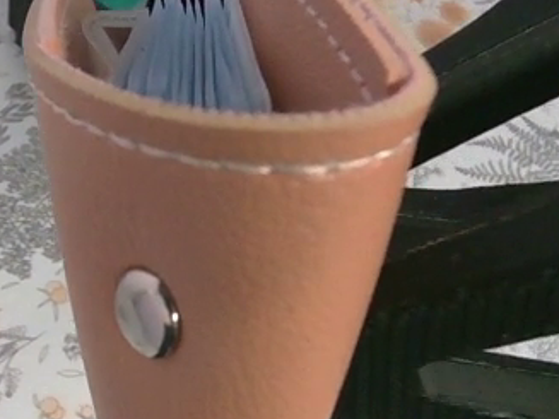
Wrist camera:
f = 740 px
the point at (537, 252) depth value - 2.9 inches
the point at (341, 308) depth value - 2.0 inches
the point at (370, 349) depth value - 3.2 inches
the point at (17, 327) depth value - 15.5 inches
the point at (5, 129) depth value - 18.2 inches
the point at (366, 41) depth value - 2.2 inches
